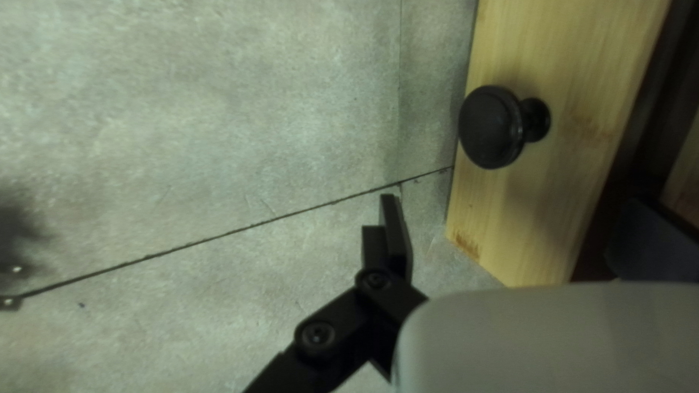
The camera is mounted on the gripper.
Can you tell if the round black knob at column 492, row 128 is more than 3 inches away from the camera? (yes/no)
Yes.
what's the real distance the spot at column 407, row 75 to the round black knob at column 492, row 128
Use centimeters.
5.2 centimeters.
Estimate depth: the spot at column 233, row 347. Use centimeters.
19.5 centimeters.
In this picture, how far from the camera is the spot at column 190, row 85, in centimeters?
13.4 centimeters.
